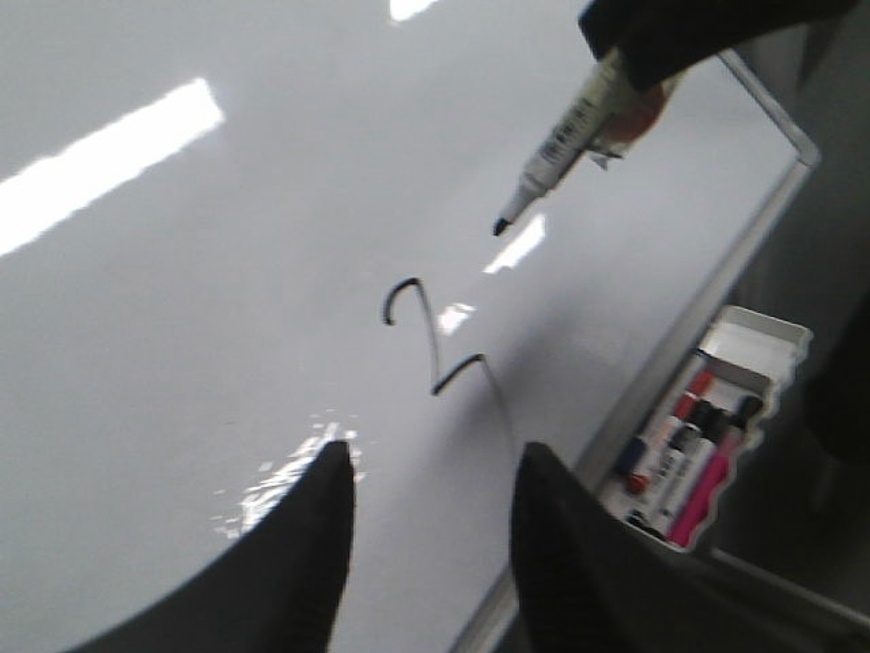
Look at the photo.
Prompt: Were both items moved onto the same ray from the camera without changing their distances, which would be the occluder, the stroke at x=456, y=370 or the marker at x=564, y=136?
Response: The marker.

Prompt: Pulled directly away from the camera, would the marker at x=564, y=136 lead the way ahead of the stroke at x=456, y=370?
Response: No.

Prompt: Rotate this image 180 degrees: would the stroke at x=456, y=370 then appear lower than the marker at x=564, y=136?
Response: No.

